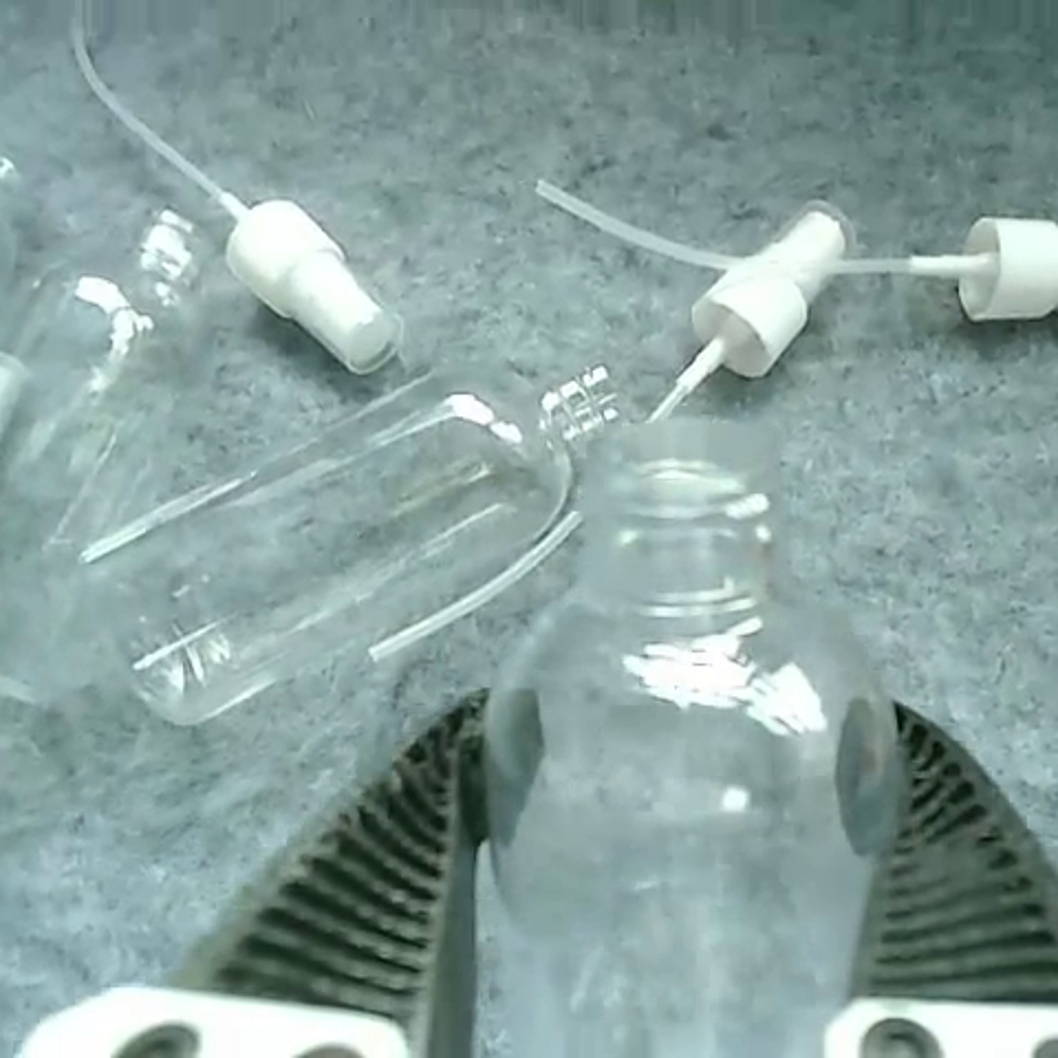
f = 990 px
est. length of the bottle located at <303, 556> = 13 centimetres
measured depth of the bottle located at <303, 556> = 23 centimetres
